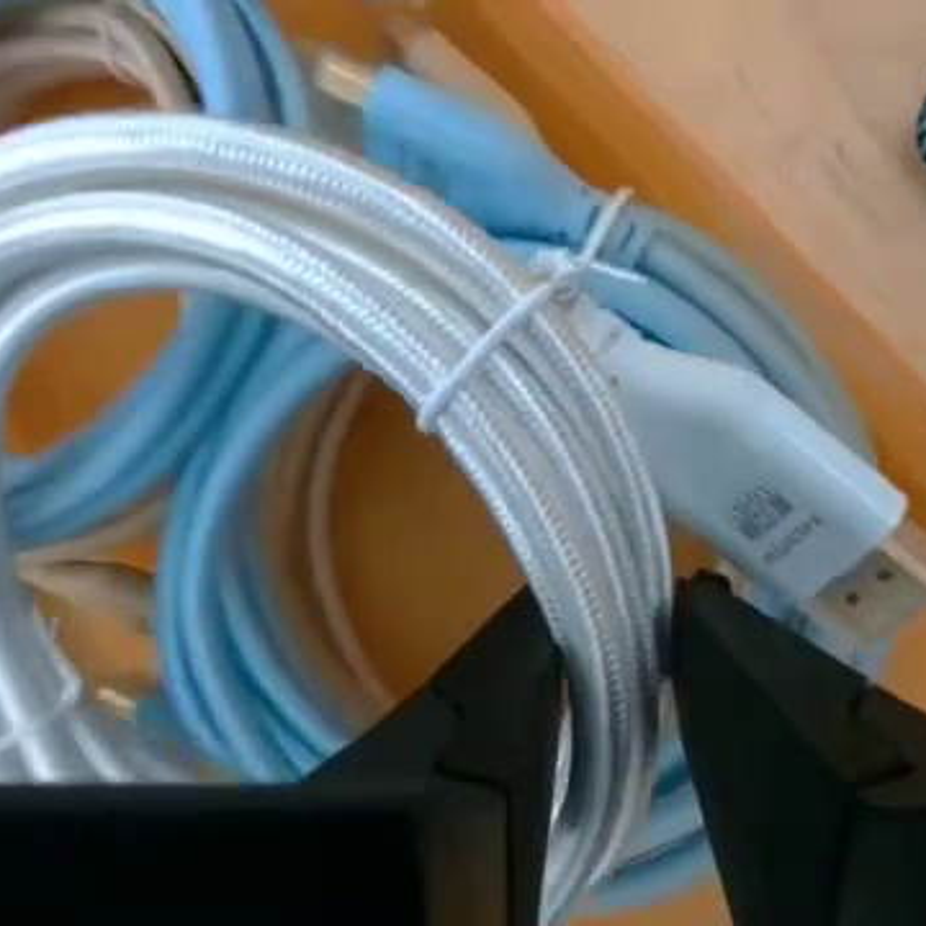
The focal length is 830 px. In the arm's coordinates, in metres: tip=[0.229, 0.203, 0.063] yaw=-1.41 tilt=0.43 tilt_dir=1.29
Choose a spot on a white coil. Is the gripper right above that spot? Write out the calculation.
White coil: pixel (345, 245)
Spot straight below the gripper: (610, 608)
Gap right in the image ≈ -0.023 m
Gap up in the image ≈ 0.045 m
Image right, in the arm's axes = (cos(yaw), sin(yaw)) = (cos(-1.41), sin(-1.41)) = (0.160, -0.987)
Image up, in the arm's axes = (-sin(yaw), cos(yaw)) = (0.987, 0.160)
Move = gap right · image right + gap up · image up = -0.023 · (0.160, -0.987) + 0.045 · (0.987, 0.160) = (0.041, 0.030) m
Goal = tip + move = (0.229, 0.203) + (0.041, 0.030) = (0.270, 0.233) m
Length of the move = √(0.041² + 0.030²) = 0.051 m
Lined up (within 0.02 m)? 0.051 ≥ 0.02, so no
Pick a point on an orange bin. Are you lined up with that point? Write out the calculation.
Orange bin: pixel (412, 528)
Spot straight below the gripper: (610, 608)
Gap right in the image ≈ -0.056 m
Gap up in the image ≈ -0.005 m (measured in the arm's xy plane; from this camera angle, the point appears above the landing spot)
Image right, in the arm's axes = (cos(yaw), sin(yaw)) = (cos(-1.41), sin(-1.41)) = (0.160, -0.987)
Image up, in the arm's axes = (-sin(yaw), cos(yaw)) = (0.987, 0.160)
Move = gap right · image right + gap up · image up = -0.056 · (0.160, -0.987) + (-0.005) · (0.987, 0.160) = (-0.014, 0.054) m
Goal = tip + move = (0.229, 0.203) + (-0.014, 0.054) = (0.215, 0.257) m
Length of the move = √((-0.014)² + 0.054²) = 0.056 m
Lined up (within 0.02 m)? 0.056 ≥ 0.02, so no
